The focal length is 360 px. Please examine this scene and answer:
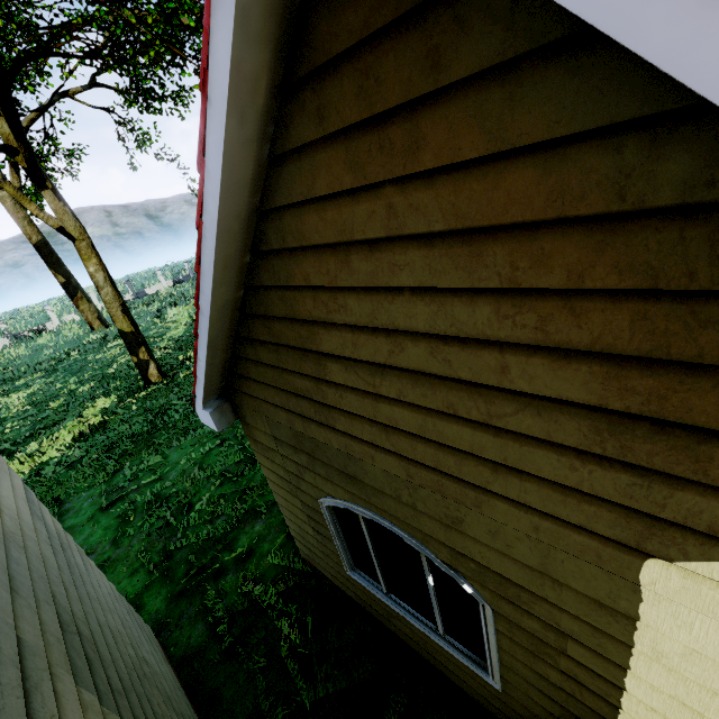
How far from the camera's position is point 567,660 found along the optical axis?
7.88 ft

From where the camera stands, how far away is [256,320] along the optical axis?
307 centimetres

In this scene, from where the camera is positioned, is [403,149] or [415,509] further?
[415,509]

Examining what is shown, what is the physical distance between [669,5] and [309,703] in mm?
6228

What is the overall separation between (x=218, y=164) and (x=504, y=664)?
420 cm

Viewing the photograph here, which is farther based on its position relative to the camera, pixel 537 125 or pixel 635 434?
pixel 635 434

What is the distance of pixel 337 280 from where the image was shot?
2141 mm

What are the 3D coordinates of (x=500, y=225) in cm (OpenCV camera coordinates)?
(54, -52, 138)

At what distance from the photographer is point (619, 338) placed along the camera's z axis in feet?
4.26

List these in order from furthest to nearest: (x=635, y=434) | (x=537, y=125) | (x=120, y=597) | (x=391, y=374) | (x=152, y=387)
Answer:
(x=152, y=387)
(x=120, y=597)
(x=391, y=374)
(x=635, y=434)
(x=537, y=125)

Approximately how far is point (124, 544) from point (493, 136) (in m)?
9.31

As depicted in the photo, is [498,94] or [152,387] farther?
[152,387]

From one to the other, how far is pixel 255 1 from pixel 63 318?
129ft

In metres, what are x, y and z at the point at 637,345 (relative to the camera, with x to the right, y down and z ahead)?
(0.98, -0.05, 1.27)

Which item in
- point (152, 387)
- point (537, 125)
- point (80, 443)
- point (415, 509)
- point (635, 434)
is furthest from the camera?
point (152, 387)

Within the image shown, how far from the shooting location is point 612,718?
2.37m

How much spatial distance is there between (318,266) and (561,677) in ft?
10.8

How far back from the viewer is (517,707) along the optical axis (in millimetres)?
3223

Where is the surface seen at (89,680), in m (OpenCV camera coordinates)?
(-1.61, 1.92, 2.15)

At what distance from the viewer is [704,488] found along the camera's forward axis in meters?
1.36

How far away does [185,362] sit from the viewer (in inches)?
646

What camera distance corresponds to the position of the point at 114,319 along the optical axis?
13984 mm

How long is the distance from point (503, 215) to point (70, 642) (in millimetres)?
3465
